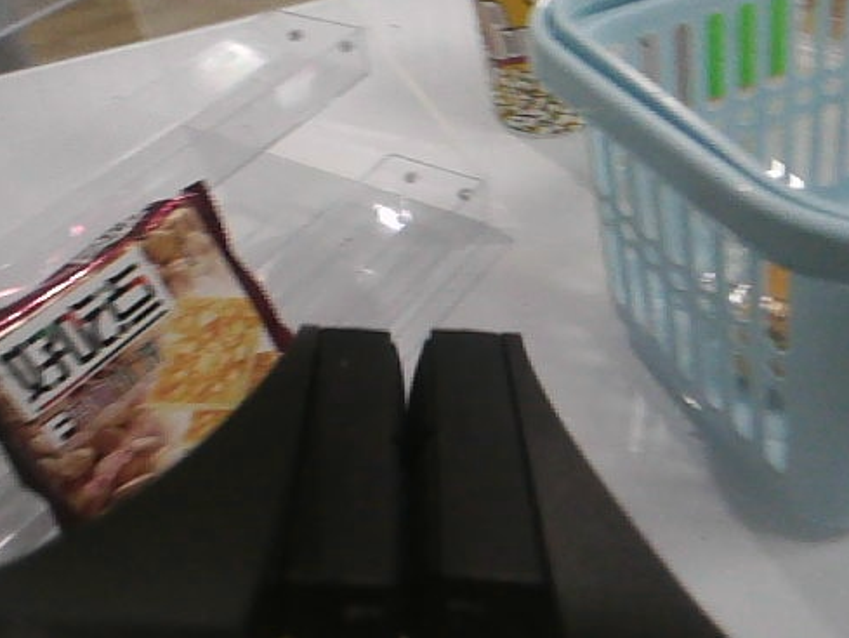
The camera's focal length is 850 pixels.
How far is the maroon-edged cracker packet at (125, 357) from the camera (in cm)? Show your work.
True span ≈ 13.1 cm
Endpoints: (4, 445), (246, 271)
Span in pixels = √((246 − 4)² + (445 − 271)²) = 298 px
Depth = focal length × true span / span in pixels = 850 × 13.1 / 298 = 37.4 cm
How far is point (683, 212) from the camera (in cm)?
33.1
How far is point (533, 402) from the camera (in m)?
0.10
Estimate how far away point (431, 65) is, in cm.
76.3
